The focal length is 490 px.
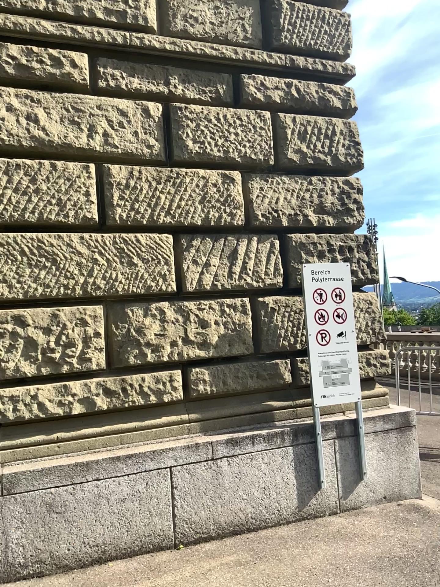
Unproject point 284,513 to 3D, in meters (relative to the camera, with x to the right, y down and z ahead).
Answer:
(0.47, 1.64, 3.55)

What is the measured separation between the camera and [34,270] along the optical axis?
129 inches

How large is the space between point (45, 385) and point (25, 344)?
30 cm

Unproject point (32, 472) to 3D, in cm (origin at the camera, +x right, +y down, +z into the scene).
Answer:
(-116, 115, 303)

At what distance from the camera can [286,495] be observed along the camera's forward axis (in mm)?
3580

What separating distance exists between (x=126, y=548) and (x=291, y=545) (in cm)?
107

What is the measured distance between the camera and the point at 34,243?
129 inches

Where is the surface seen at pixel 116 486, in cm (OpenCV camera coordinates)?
(-67, 130, 320)

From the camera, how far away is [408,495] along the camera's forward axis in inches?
156

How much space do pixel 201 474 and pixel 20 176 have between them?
2.39 metres

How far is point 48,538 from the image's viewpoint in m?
3.02

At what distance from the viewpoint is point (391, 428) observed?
4.00 m

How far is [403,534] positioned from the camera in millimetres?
3338

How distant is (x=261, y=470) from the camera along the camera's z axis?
140 inches

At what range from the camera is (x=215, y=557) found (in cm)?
309
